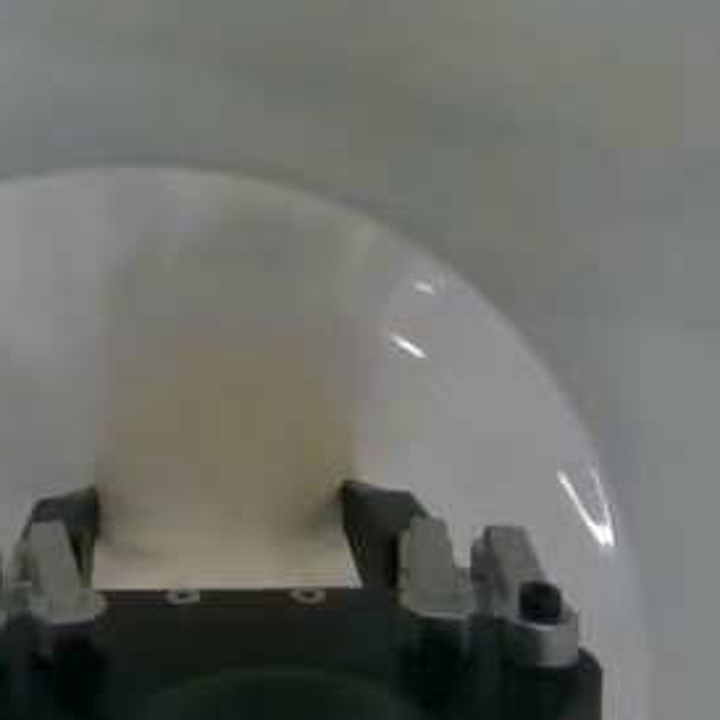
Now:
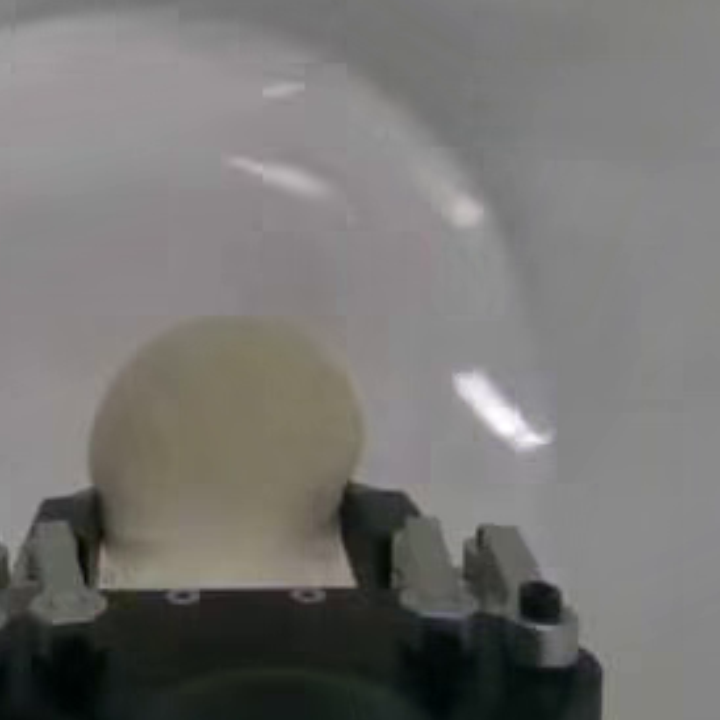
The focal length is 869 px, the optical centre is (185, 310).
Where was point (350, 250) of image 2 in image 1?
[408, 464]
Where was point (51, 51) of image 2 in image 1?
[17, 217]
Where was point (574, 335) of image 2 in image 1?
[680, 553]
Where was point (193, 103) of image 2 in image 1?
[208, 282]
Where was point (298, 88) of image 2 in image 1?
[348, 261]
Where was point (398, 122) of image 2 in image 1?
[477, 305]
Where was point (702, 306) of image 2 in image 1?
out of view
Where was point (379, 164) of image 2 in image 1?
[450, 357]
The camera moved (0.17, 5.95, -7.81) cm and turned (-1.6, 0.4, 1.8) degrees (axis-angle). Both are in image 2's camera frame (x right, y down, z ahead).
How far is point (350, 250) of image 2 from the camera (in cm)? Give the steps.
Match in image 1: (408, 464)
Lens distortion: small
Corrected for the turn = (408, 464) rotated by (1.6, -0.4, -1.8) degrees = (405, 432)
Disparity in y = 432 − 250 = 182 px
Pixels from centre = 432 − 310 = 122 px
Depth = (focal length × move down − pixels from centre × move ahead) / disparity = (869 × 5.95 − 122 × (-7.81)) / 182 = (5170.55 − (-952.82)) / 182 = 6123.37 / 182 = 33.6 cm
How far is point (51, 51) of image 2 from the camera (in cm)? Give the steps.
Match in image 1: (17, 217)
Lens distortion: small
Corrected for the turn = (17, 217) rotated by (1.6, -0.4, -1.8) degrees = (7, 198)
Disparity in y = 198 − 51 = 147 px
Pixels from centre = 198 − 310 = -112 px
Depth = (focal length × move down − pixels from centre × move ahead) / disparity = (869 × 5.95 − (-112) × (-7.81)) / 147 = (5170.55 − 874.72) / 147 = 4295.83 / 147 = 29.2 cm
